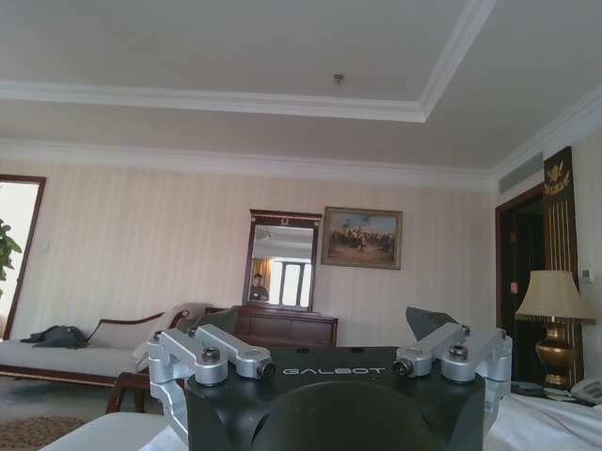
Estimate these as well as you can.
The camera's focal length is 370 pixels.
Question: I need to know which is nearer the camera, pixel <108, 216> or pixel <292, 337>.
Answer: pixel <292, 337>

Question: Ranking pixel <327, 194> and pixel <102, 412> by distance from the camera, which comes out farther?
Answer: pixel <327, 194>

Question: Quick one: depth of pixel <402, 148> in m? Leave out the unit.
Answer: 3.48

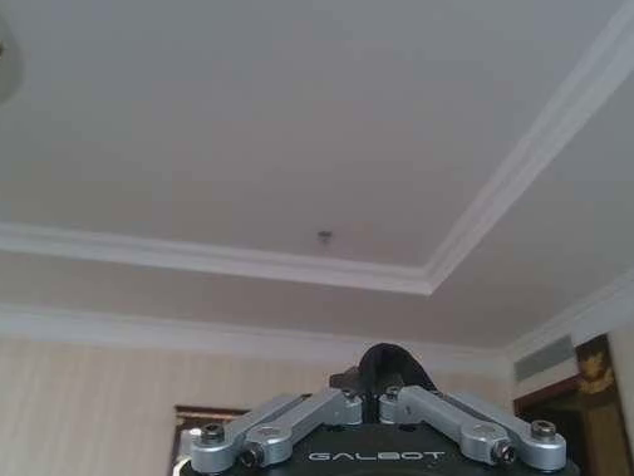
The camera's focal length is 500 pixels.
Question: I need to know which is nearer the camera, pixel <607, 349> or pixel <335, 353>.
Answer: pixel <607, 349>

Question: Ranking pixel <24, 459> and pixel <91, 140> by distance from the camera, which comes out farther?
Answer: pixel <24, 459>

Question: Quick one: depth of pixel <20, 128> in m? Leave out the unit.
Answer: 1.94

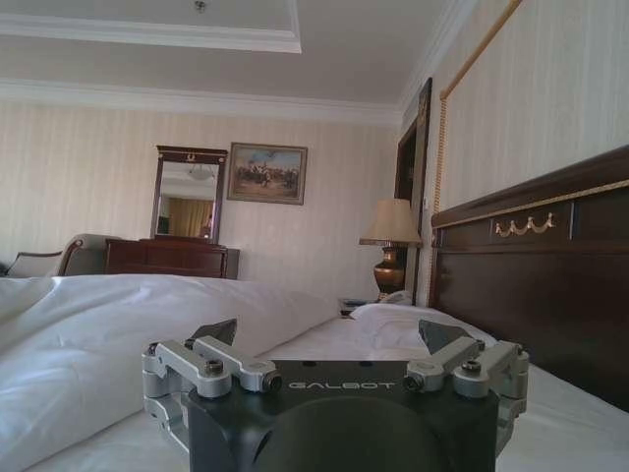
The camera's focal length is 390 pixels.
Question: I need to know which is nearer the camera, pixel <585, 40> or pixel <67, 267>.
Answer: pixel <585, 40>

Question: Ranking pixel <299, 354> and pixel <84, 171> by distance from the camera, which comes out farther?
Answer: pixel <84, 171>

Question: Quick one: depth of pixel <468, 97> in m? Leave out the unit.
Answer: 1.96

